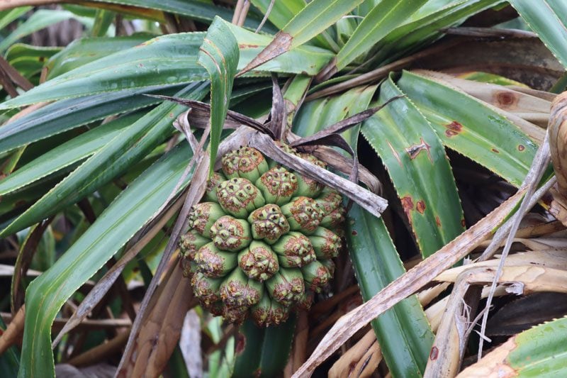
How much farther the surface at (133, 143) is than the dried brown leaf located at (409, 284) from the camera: 8 inches.
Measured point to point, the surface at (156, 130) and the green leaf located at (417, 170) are 12 inches apart.
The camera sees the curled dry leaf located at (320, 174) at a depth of 36 inches.
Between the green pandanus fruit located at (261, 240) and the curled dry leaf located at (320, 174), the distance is 4 inches.
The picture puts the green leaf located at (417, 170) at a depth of 36 inches.
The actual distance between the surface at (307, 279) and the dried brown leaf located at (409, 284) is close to 5 inches.
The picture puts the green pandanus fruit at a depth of 35 inches.
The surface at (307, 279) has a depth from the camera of 35 inches.
